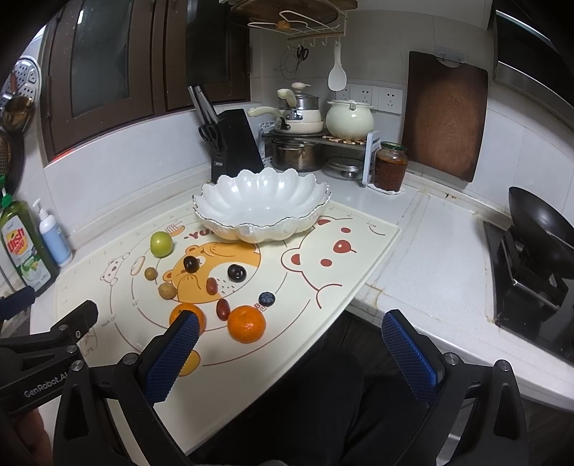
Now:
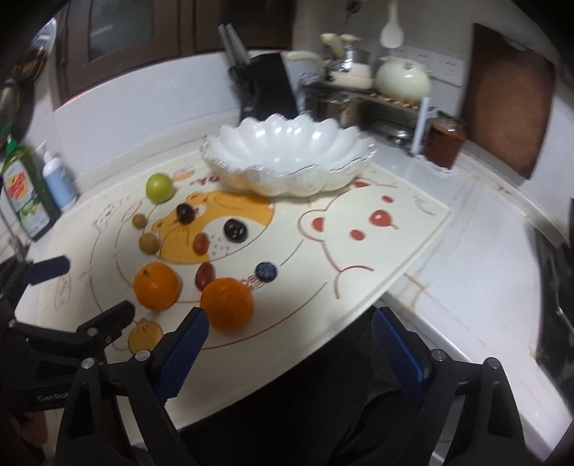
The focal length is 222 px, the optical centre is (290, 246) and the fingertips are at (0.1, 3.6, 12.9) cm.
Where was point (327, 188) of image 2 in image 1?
[298, 231]
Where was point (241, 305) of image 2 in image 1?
[259, 321]
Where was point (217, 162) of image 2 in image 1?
[211, 221]
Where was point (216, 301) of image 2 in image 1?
[241, 322]
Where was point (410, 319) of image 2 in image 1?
[375, 314]
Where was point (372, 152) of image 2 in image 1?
[330, 195]
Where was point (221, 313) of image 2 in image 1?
[246, 329]
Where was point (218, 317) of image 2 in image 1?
[243, 333]
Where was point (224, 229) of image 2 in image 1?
[227, 273]
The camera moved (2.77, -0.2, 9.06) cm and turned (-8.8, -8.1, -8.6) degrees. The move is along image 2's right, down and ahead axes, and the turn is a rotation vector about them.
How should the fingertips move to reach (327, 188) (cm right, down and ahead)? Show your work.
In image 1: (298, 231)
Lens distortion: too large to triangulate
Depth by eye: about 28.6 cm
Right of the camera: about 5.0 cm
Down from the camera: about -7.7 cm
From the fingertips = (right, down, depth) - fingertips = (5.0, -7.7, 28.6) - (0.1, 3.6, 12.9) = (4.9, -11.3, 15.7) cm
Between the fingers? no
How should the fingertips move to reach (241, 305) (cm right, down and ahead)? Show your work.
In image 1: (259, 321)
Lens distortion: small
Corrected for the turn = (259, 321) rotated by (8.8, 8.1, 8.6) degrees = (283, 281)
Parallax in x = 283 - 241 = 42 px
Pixels from centre = 283 - 290 = -7 px
Depth = (focal length * move right - pixels from centre * move ahead) / parallax = (222 * 2.77 - (-7) * 9.06) / 42 = (614.94 - (-63.42)) / 42 = 678.36 / 42 = 16.2 cm
Right of the camera: about -3.7 cm
Down from the camera: about 4.5 cm
From the fingertips = (right, down, depth) - fingertips = (-3.7, 4.5, 16.2) - (0.1, 3.6, 12.9) = (-3.8, 0.9, 3.3) cm
Between the fingers? no
